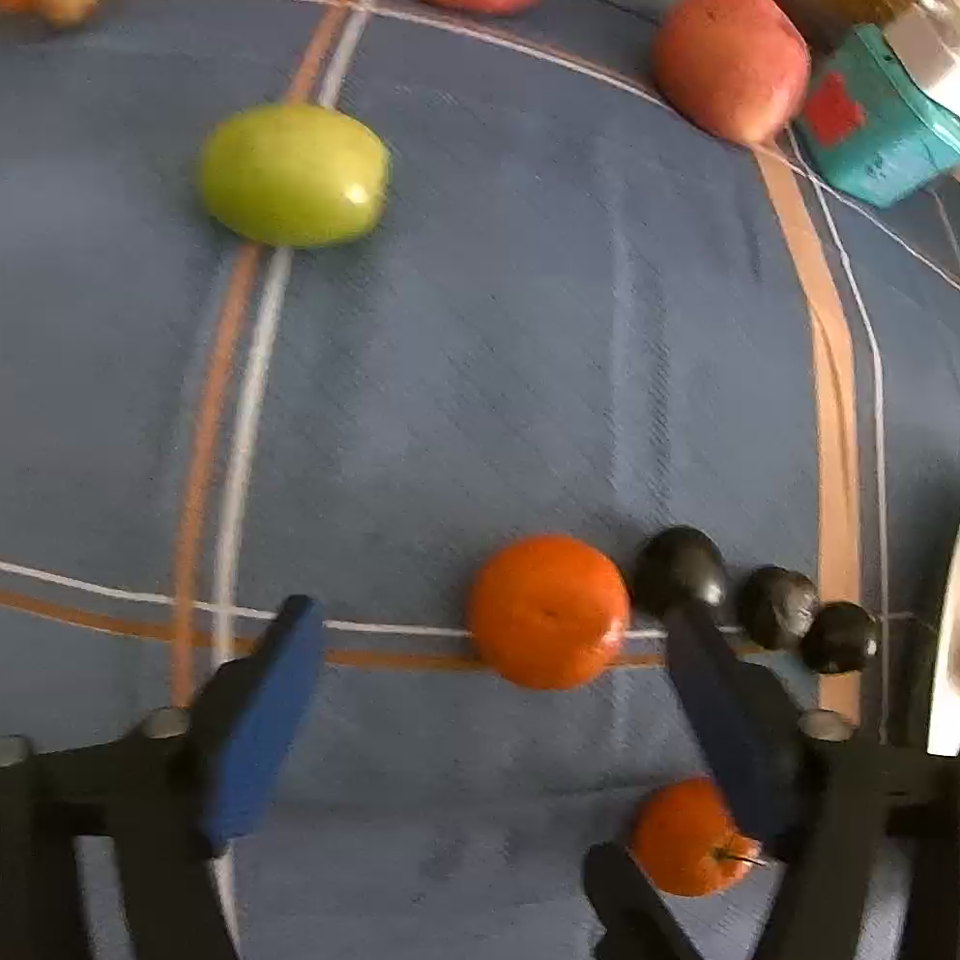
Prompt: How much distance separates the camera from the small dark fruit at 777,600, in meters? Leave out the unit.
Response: 0.157

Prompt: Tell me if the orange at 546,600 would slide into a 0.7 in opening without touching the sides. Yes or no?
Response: no

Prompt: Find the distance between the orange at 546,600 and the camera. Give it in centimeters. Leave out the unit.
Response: 12.1

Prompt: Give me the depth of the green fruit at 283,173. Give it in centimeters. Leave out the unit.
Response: 12.6

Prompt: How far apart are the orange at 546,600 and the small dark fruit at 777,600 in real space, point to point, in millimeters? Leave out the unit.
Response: 82

